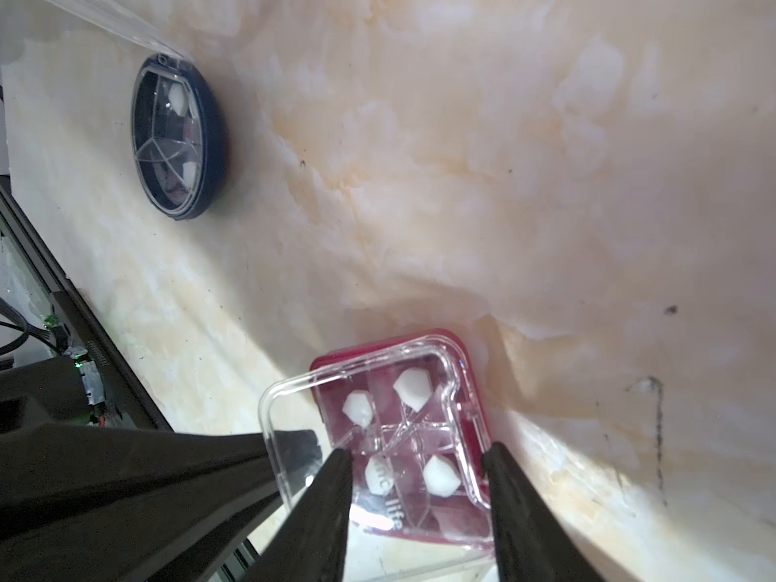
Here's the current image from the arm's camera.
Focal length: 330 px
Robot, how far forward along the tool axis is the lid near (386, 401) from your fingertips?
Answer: 28 mm.
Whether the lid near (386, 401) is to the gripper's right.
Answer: No.
